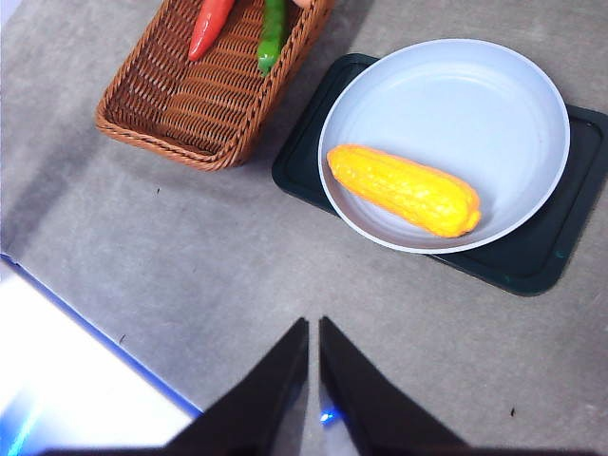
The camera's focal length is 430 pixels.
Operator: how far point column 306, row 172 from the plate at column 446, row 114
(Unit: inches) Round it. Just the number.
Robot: 5
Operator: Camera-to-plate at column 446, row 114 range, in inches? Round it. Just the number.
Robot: 15
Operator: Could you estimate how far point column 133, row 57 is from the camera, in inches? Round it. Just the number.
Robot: 18
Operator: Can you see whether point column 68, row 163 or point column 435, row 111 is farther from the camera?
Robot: point column 68, row 163
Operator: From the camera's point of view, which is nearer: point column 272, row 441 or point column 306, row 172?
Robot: point column 272, row 441
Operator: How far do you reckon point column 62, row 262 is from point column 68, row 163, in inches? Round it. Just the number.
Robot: 5
